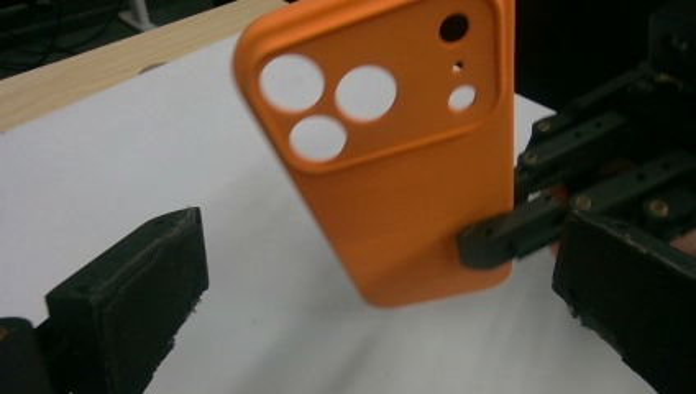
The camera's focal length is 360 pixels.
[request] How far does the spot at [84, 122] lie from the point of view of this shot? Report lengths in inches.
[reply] 11.3 inches or so.
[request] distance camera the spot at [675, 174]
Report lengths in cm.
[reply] Its depth is about 12.8 centimeters.
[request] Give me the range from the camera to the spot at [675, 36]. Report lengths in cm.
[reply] The camera is 14.5 centimeters from the spot at [675, 36].
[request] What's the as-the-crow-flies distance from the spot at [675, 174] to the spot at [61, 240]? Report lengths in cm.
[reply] About 31.6 centimeters.
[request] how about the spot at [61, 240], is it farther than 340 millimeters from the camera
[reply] No
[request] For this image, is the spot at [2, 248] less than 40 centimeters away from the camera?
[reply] Yes
